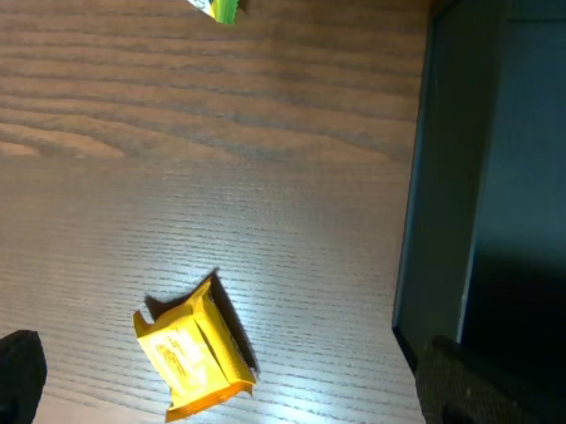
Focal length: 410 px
Say the depth of the yellow packet at (187, 343). [cm] Return JSON.

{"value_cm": 24.3}

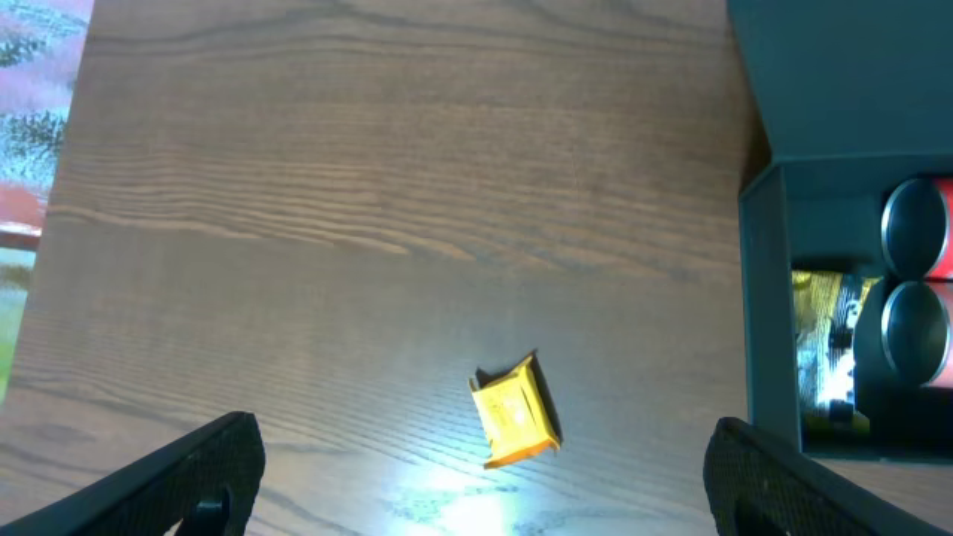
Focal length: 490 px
Say the depth of the can at (915, 221). [cm] Return JSON.

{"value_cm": 32.0}

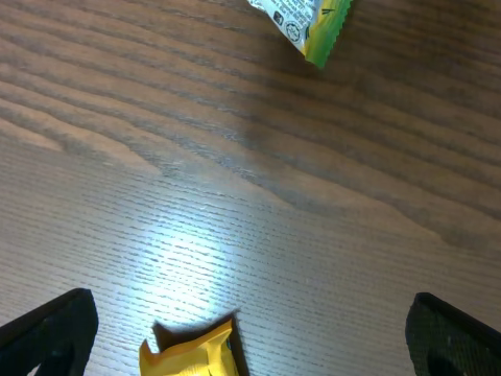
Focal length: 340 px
Say the depth of the yellow packet at (200, 356). [cm] Return JSON.

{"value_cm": 18.8}

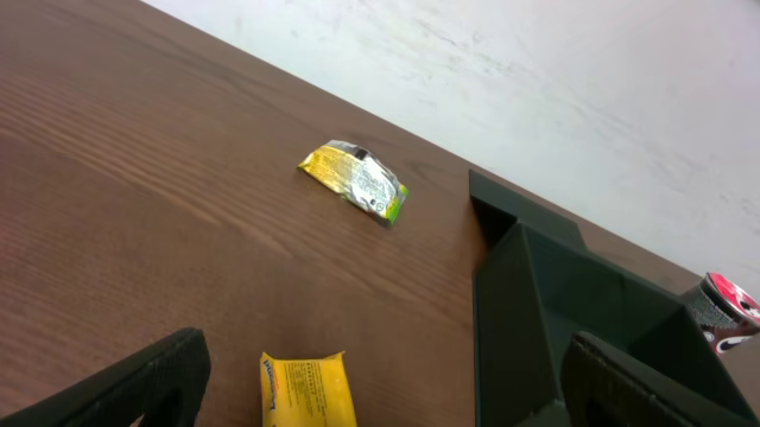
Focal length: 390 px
Say the depth of the yellow packet at (304, 384). [cm] Return JSON.

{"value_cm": 21.7}

